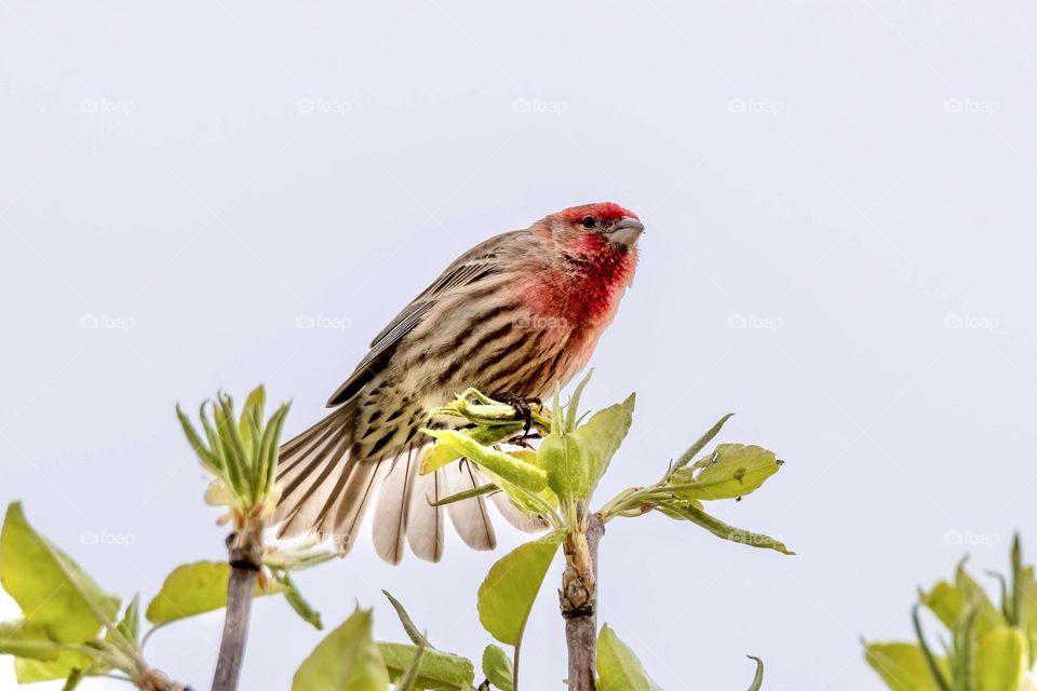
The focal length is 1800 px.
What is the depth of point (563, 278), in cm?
50.2
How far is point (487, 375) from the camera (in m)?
0.484
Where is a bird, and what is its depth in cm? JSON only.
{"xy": [442, 357], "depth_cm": 49.5}
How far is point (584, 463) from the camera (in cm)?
25.1
